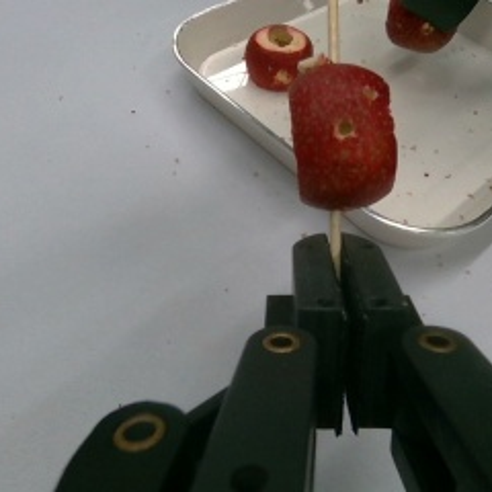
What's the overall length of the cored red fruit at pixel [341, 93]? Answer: 0.025 m.
